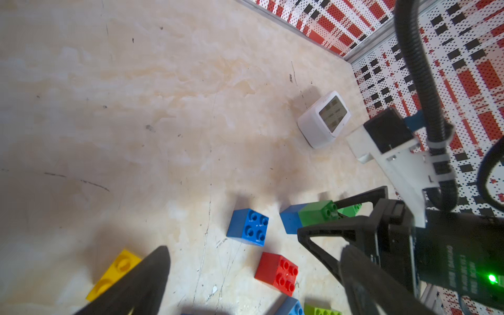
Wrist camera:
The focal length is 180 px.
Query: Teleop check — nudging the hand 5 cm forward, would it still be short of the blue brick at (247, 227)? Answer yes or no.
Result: yes
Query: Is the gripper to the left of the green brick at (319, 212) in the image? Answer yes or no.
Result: yes
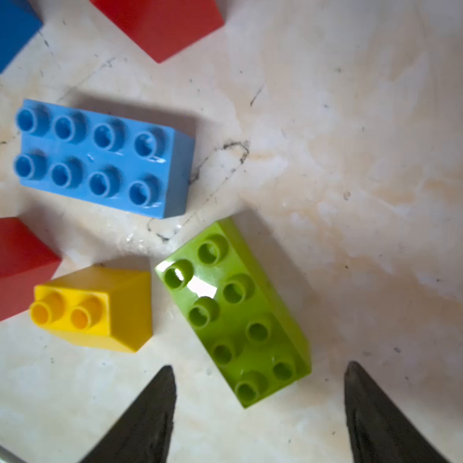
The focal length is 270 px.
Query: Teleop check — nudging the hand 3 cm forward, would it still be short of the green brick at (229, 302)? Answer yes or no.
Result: no
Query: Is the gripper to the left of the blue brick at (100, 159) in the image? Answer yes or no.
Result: no
